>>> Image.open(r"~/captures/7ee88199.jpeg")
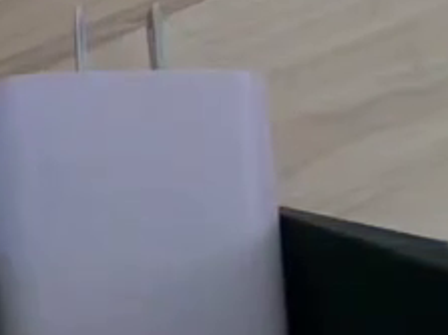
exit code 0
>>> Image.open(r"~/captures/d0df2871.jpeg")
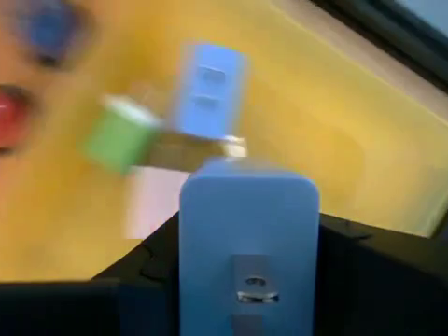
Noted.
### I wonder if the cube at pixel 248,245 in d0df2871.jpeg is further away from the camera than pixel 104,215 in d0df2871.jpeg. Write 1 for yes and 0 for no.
0

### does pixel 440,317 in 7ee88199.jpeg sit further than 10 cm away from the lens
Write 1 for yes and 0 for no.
0

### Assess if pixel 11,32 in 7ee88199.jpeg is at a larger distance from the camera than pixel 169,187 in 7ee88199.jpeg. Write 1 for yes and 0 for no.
1

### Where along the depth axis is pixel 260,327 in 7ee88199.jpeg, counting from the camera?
9.2 cm

